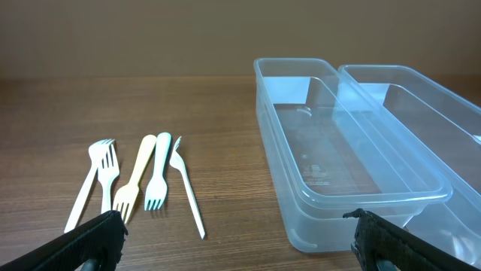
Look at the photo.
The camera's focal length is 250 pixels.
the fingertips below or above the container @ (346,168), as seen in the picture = below
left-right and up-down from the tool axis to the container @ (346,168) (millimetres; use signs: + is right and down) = +155, +127
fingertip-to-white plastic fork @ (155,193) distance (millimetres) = 233
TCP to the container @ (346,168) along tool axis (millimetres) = 229
